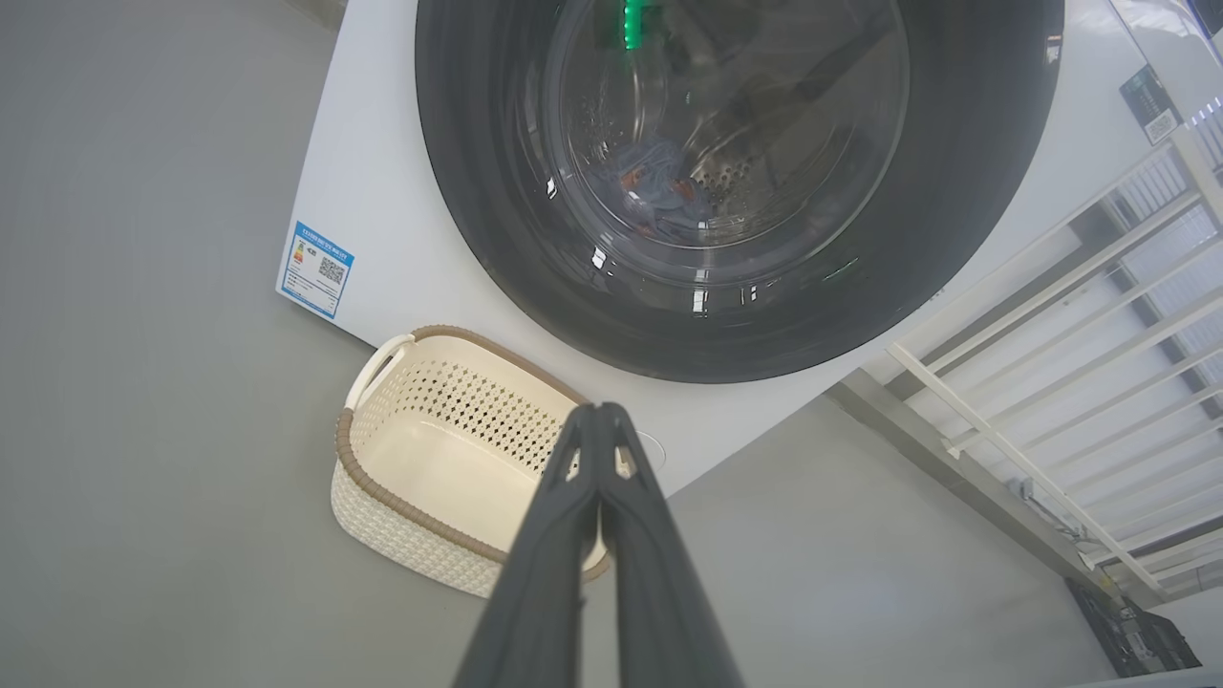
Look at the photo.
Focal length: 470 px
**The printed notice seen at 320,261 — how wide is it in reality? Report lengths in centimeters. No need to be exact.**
7

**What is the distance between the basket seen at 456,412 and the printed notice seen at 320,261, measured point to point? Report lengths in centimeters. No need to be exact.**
23

